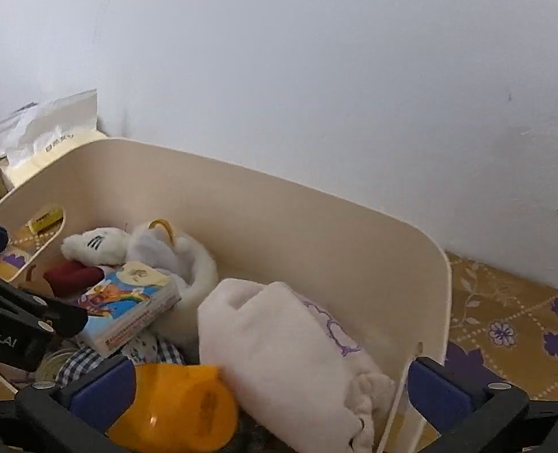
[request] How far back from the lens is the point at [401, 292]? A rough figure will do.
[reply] It's 30 centimetres away.
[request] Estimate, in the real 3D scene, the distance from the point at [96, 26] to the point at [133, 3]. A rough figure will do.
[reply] approx 6 centimetres
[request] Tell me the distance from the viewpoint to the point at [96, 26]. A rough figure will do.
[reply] That's 43 centimetres.
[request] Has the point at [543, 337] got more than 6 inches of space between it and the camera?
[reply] Yes.
